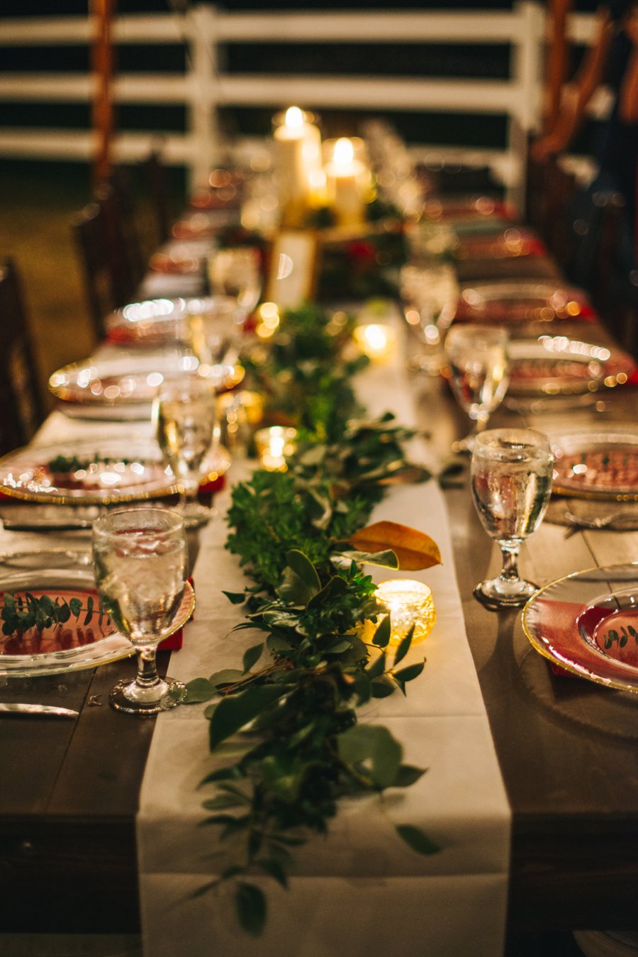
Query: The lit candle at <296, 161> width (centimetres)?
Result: approximately 8.9 centimetres
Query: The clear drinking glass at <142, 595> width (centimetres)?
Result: approximately 7.4 centimetres
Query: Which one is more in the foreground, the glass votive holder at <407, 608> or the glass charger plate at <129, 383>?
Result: the glass votive holder
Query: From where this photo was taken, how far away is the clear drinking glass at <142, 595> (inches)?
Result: approximately 57.6 inches
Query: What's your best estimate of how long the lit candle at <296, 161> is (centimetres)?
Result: approximately 22.6 centimetres
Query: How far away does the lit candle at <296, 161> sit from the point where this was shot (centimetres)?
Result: approximately 329.4 centimetres
